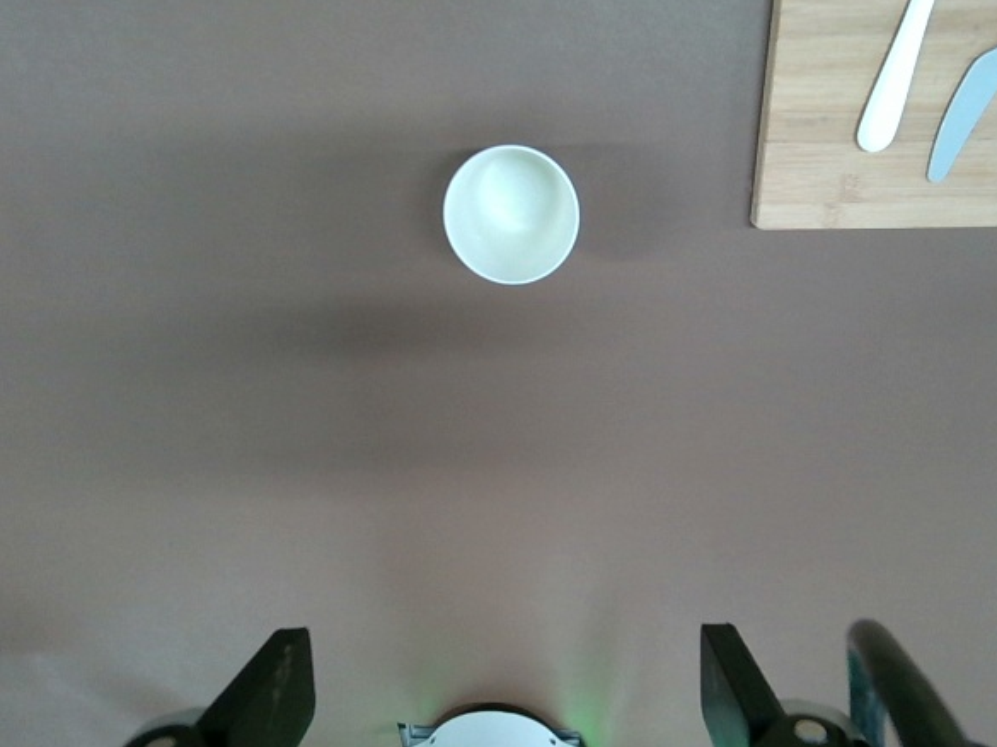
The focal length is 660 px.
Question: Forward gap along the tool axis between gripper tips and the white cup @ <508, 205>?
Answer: about 24.7 cm

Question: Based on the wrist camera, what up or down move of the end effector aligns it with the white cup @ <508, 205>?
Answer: up: 14.5 cm

